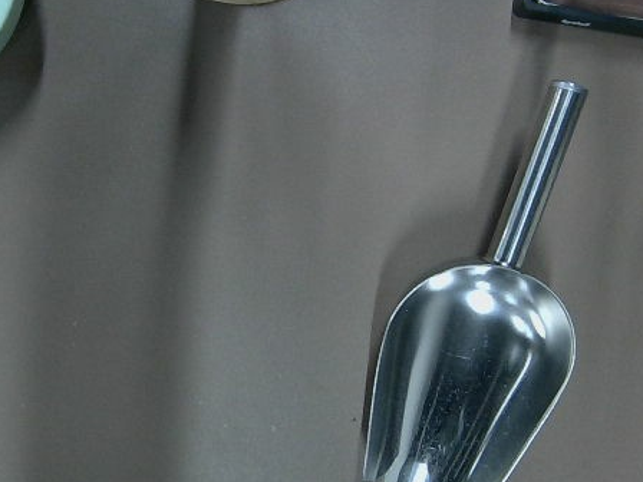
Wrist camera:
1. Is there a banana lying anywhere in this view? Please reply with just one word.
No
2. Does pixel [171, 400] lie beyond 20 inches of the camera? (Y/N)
N
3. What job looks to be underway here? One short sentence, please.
It isn't clear, but the gripper may be about to pick up or use the scoop.
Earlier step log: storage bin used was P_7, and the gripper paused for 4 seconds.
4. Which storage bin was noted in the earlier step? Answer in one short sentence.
The storage bin noted was P_7.
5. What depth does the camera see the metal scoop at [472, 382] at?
I'd say 14.3 inches.
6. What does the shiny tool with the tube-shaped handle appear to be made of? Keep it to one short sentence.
It appears to be made of polished metal, perhaps stainless steel.
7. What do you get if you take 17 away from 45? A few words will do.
You get 28
